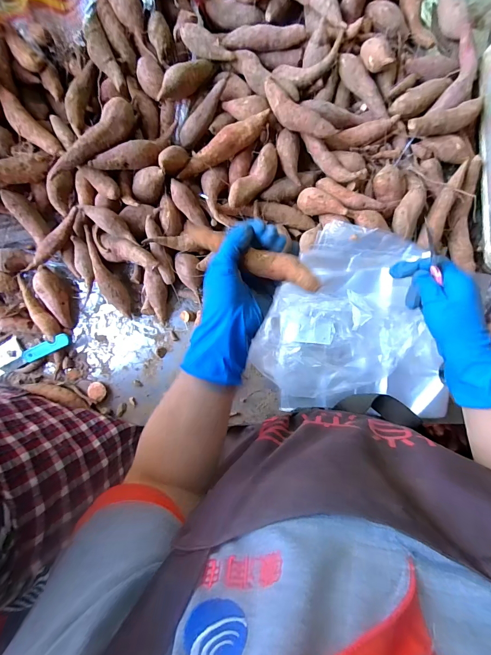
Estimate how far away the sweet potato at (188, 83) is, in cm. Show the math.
Edge pixels: (157, 100), (213, 64)
True size ≈ 9.7 cm
Size in pixels = sqrt((213 - 157)^2 + (100 - 64)^2) = 67 px
Focal length ≈ 320 px
Depth = focal length * true size / size in pixels = 320 * 9.7 / 67 = 46.3 cm
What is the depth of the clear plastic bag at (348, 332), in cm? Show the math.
Edge pixels: (249, 358), (441, 358)
True size ≈ 28.3 cm
Size in pixels = 441 - 249 = 192 px
Depth = focal length * true size / size in pixels = 320 * 28.3 / 192 = 47.2 cm
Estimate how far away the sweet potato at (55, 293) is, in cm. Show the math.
Edge pixels: (34, 274), (73, 324)
True size ≈ 10.4 cm
Size in pixels = sqrt((73 - 34)^2 + (324 - 274)^2) = 63 px
Depth = focal length * true size / size in pixels = 320 * 10.4 / 63 = 52.8 cm
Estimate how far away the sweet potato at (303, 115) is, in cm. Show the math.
Edge pixels: (264, 82), (333, 135)
True size ≈ 12.6 cm
Size in pixels = sqrt((333 - 264)^2 + (135 - 82)^2) = 87 px
Depth = focal length * true size / size in pixels = 320 * 12.6 / 87 = 46.3 cm
